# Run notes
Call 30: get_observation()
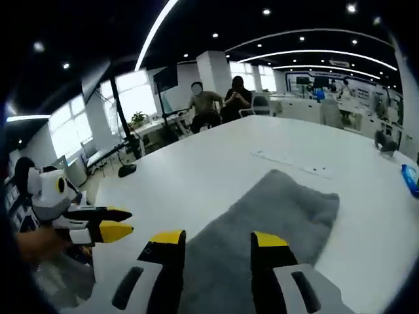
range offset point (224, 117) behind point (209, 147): 1675 mm
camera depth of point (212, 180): 370 mm
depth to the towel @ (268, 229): 204 mm
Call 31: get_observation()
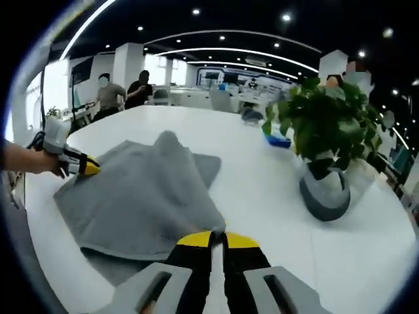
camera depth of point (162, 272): 51 mm
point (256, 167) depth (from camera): 356 mm
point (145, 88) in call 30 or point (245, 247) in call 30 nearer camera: point (245, 247) in call 30
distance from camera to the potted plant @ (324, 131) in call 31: 221 mm
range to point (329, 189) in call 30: 236 mm
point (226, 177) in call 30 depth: 368 mm
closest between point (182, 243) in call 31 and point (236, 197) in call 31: point (182, 243) in call 31
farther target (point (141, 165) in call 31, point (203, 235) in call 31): point (141, 165) in call 31
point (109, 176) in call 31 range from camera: 250 mm
